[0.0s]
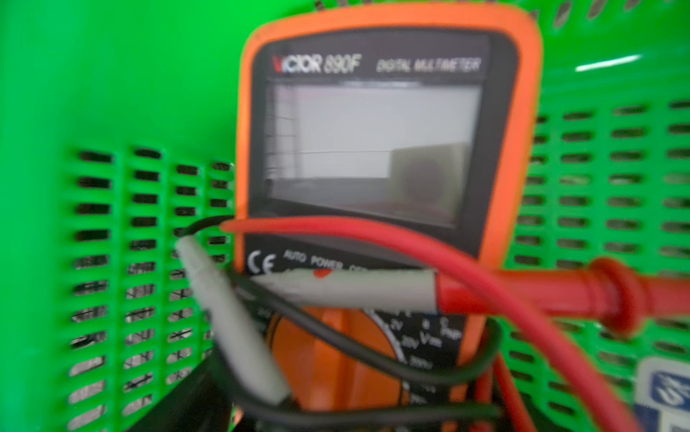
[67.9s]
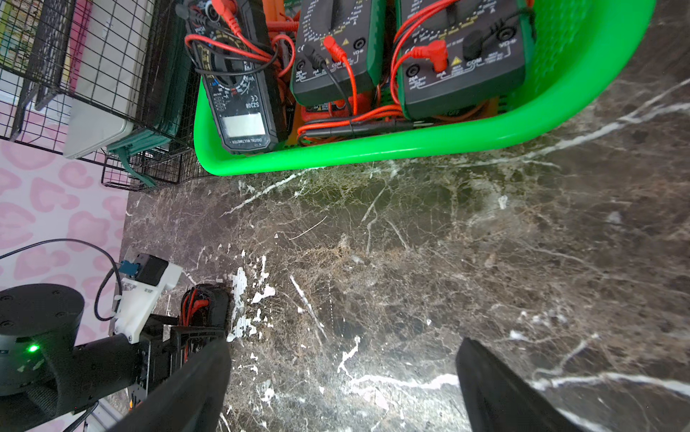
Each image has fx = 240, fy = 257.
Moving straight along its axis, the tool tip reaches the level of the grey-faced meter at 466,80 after 4.3 inches.
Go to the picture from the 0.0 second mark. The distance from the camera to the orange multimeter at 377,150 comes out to 2.4 inches.
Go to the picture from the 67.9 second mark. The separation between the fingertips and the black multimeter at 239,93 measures 8.5 inches.
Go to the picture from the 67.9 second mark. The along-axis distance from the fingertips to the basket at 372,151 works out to 4.1 inches.
